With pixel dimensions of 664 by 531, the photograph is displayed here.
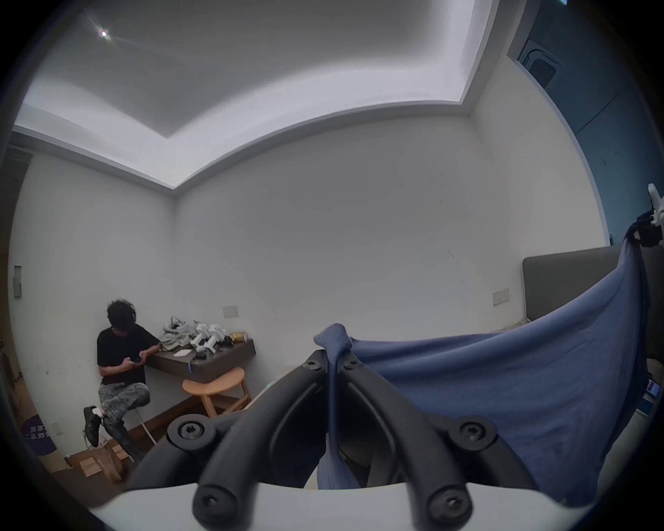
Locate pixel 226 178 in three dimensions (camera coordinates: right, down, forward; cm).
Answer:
(-103.7, -86.3, 162.8)

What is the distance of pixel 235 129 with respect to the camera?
1.489m

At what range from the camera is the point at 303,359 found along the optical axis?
140.8 cm

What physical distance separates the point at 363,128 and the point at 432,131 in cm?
59.9

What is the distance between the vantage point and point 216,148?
5.239ft

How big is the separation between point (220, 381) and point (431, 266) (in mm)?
1602

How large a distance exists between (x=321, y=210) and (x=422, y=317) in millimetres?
1070

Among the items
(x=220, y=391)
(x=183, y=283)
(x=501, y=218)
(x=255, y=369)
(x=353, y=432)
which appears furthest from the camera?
(x=183, y=283)

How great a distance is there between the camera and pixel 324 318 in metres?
1.392

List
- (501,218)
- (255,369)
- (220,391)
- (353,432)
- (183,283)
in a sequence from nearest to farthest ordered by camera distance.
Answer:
(353,432), (220,391), (501,218), (255,369), (183,283)

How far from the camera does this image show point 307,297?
4.666 feet

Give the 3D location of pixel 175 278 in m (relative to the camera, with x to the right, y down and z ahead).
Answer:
(-1.683, 0.133, 1.678)

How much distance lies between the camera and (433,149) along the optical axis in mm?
1275

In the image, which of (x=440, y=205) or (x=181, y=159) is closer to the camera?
(x=440, y=205)

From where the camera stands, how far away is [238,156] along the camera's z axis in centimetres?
151.5

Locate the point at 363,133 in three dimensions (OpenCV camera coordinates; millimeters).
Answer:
(263, -1106, 1389)

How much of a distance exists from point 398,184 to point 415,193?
0.141m

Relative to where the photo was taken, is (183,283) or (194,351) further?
(183,283)

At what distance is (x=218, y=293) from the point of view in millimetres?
1589

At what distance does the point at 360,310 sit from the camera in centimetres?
134.6

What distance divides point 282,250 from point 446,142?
1635 mm

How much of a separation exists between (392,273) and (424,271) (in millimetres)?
233

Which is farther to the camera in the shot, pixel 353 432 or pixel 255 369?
pixel 255 369
